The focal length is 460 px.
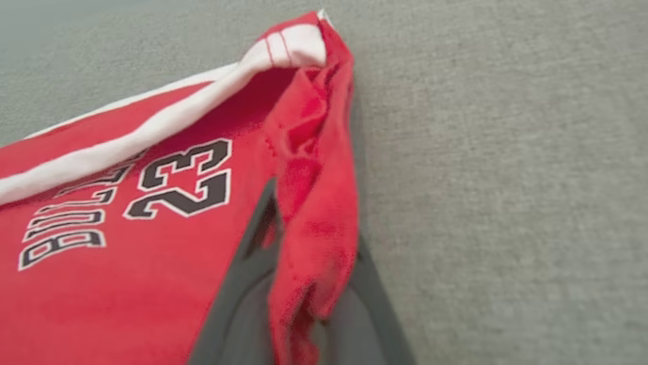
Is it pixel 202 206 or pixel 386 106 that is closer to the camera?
pixel 202 206

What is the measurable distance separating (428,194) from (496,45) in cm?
6.7

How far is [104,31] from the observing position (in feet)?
0.820

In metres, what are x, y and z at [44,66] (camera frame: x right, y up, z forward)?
(-0.155, 0.065, 0.245)

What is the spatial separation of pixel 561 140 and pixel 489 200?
29 millimetres

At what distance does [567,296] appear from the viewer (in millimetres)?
109

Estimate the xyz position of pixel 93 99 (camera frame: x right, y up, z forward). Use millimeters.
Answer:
(-108, 39, 208)

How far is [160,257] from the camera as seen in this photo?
0.405 feet

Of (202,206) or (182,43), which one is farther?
(182,43)

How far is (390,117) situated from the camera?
15.4 cm

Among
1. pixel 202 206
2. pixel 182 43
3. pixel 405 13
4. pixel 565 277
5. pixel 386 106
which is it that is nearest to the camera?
pixel 565 277

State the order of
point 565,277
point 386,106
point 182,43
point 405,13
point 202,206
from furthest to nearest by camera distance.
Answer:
point 182,43, point 405,13, point 386,106, point 202,206, point 565,277

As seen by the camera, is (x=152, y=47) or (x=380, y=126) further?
(x=152, y=47)

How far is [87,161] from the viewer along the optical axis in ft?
0.485

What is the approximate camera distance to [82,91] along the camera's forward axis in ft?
0.707

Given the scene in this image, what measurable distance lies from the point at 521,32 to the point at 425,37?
0.034 m

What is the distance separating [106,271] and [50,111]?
0.128 meters

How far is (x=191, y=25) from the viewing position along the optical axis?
0.228 m

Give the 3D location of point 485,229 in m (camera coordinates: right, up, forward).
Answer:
(0.043, -0.012, 0.123)

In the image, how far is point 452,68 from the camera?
0.161 meters

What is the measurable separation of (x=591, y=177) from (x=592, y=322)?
0.040m

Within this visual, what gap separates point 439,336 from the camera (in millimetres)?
111
